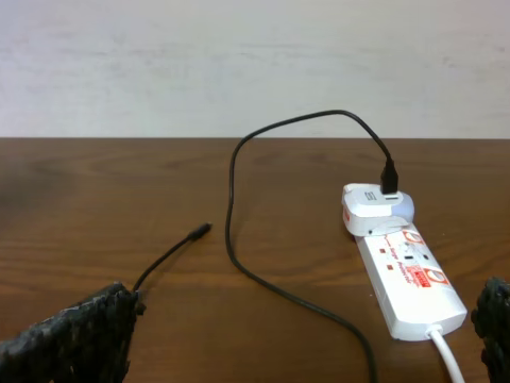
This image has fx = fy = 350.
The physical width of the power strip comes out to 6cm.
